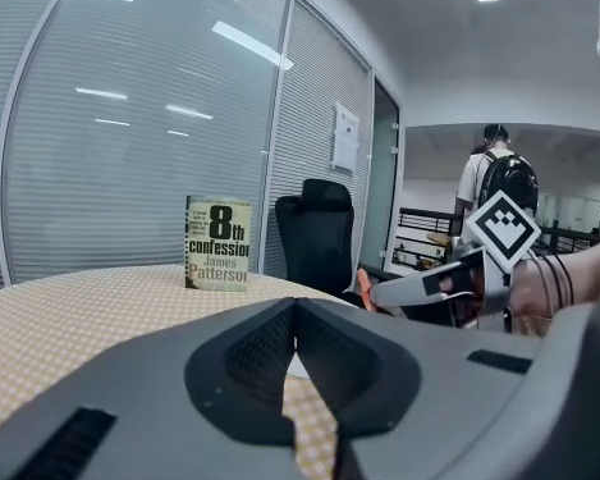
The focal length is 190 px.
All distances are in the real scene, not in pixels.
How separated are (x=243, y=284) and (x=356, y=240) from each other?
135.6cm

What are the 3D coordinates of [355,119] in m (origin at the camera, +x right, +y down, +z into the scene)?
(0.447, -0.922, 1.297)

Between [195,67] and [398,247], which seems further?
[398,247]

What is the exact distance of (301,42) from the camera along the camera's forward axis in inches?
31.30

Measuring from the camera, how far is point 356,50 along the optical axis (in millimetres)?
1134

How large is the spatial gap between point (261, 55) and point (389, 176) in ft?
6.790

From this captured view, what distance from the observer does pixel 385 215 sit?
2363mm

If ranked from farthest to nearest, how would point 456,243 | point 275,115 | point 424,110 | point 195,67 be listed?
point 424,110 > point 275,115 > point 195,67 > point 456,243

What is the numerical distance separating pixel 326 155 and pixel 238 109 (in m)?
0.658

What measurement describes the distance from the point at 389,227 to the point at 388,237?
13.5cm

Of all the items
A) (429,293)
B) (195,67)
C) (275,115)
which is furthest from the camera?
(275,115)

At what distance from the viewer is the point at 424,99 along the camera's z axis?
1.872 metres

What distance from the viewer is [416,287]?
0.607 ft

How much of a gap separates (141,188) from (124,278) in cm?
31.0

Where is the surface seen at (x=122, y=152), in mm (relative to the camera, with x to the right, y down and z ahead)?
(-590, -265, 446)

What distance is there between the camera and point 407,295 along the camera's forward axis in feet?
0.618

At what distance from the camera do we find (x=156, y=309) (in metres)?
0.364

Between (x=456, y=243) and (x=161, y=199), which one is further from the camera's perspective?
(x=161, y=199)

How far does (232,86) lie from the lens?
636 millimetres

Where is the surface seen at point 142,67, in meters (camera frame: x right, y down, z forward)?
(-0.551, -0.580, 0.377)

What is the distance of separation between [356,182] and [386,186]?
1.024 m

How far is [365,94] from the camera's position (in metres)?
1.375

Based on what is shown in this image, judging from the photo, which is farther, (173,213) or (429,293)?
(173,213)
